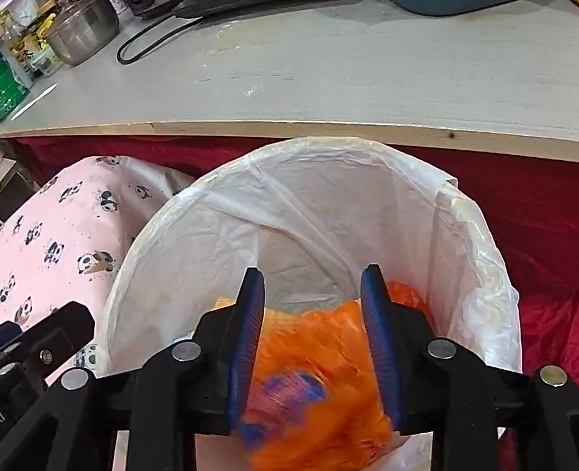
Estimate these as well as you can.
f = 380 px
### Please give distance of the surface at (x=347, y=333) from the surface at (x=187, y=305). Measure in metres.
About 0.136 m.

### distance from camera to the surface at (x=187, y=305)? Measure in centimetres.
About 30.1 cm.

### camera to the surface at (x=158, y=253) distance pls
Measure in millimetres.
About 276 mm.

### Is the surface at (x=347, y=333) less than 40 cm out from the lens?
Yes.

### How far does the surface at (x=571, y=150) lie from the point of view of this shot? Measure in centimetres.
About 17.0 cm.

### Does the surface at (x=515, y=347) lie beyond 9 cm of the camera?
Yes.

